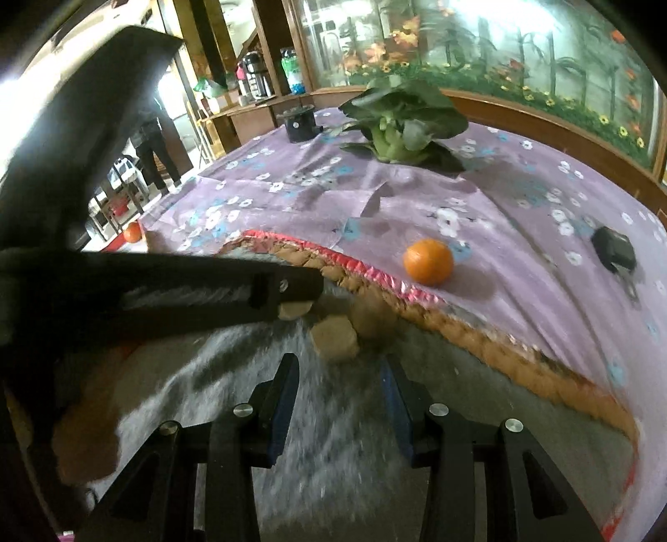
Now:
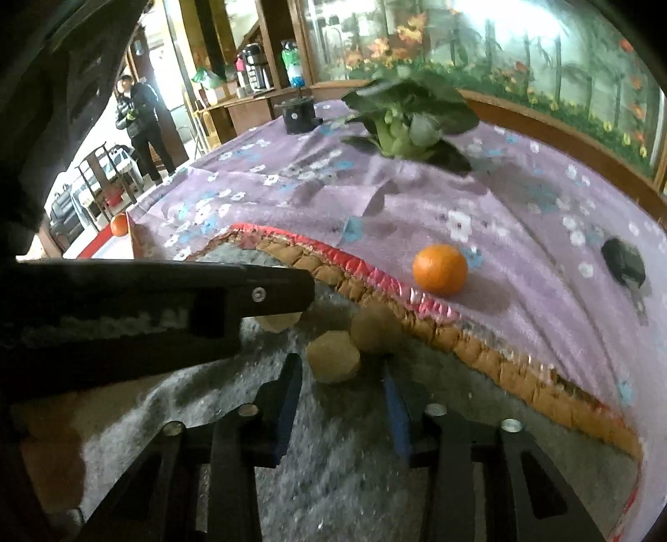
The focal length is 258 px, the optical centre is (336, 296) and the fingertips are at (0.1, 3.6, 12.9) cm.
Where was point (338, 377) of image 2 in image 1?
[338, 357]
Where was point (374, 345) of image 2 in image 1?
[371, 332]
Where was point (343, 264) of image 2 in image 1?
[344, 264]
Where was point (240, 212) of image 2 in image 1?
[249, 217]
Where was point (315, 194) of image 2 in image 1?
[317, 199]
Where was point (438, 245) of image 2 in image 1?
[427, 241]
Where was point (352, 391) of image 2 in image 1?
[351, 368]
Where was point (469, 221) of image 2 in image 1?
[456, 217]
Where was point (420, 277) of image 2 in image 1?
[410, 269]
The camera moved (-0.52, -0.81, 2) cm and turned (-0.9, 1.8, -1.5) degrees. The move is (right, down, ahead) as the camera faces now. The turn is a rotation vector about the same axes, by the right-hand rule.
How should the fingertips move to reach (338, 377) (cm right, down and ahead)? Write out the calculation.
In image 1: (338, 357)
Lens distortion: too large to triangulate
Estimated depth ≈ 11.6 cm
Right of the camera ≈ 0.1 cm
Down from the camera ≈ 3.8 cm
From the fingertips = (right, down, depth) − fingertips = (0.1, 3.8, 11.6) − (0.1, 3.6, 12.9) = (0.0, 0.2, -1.3) cm
Between the fingers? yes
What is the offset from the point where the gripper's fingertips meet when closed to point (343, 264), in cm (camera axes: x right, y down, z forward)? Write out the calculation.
In image 1: (344, 264)
Lens distortion: small
With the camera's turn undone = (344, 264) rotated by (0.9, -1.8, 1.5) degrees = (337, 260)
Parallax in x = 337 − 343 = -6 px, too small to triangulate
Estimated depth ≈ 16.2 cm
Right of the camera = (x − centre x) × depth ÷ focal length = (343 − 336) × 16.2 ÷ 258 = 0.4 cm
Down from the camera = (y − centre y) × depth ÷ focal length = (264 − 296) × 16.2 ÷ 258 = -2.0 cm
From the fingertips = (right, down, depth) − fingertips = (0.4, -2.0, 16.2) − (0.1, 3.6, 12.9) = (0.3, -5.6, 3.3) cm
Between the fingers? no
